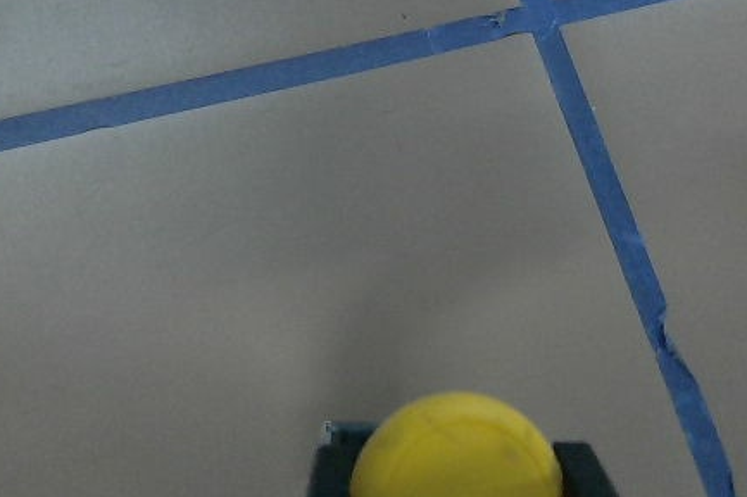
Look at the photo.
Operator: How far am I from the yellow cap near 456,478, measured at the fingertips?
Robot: 3 cm
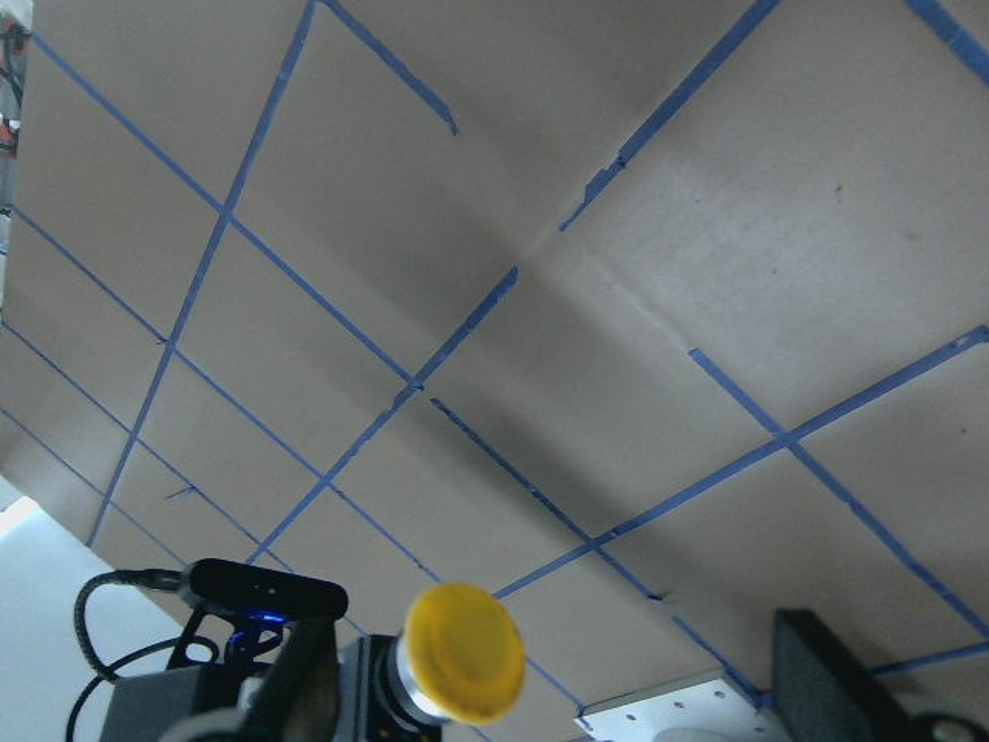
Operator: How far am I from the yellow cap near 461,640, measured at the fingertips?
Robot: 12 cm
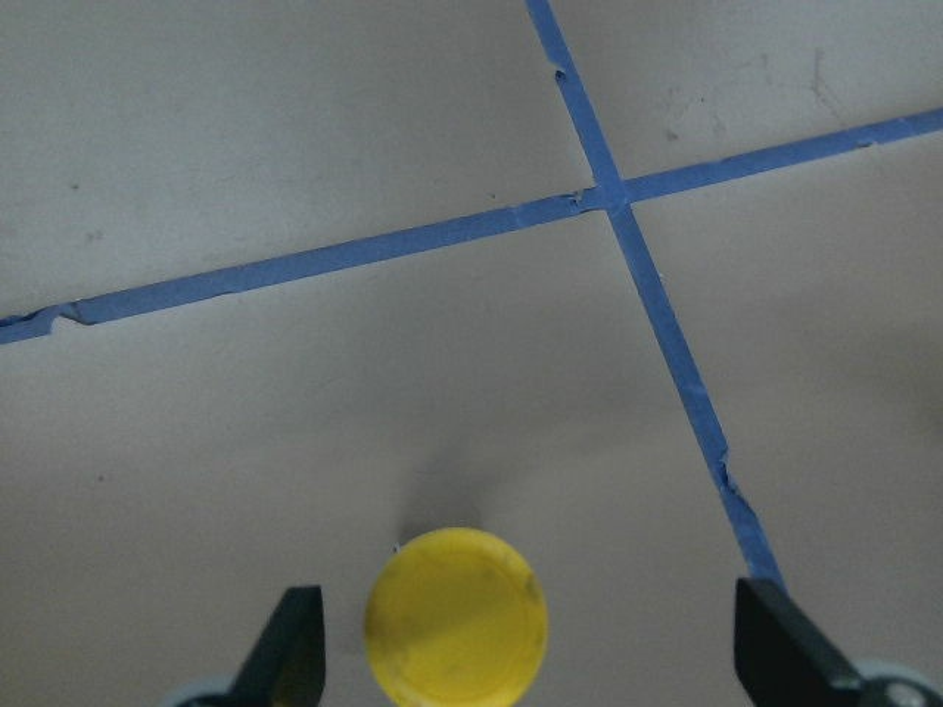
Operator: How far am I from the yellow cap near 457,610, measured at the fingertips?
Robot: 2 cm
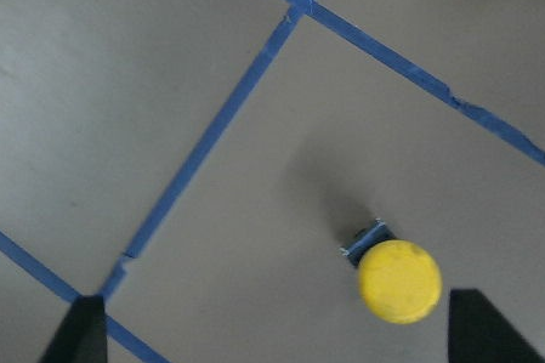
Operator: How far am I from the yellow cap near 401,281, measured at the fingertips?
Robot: 14 cm
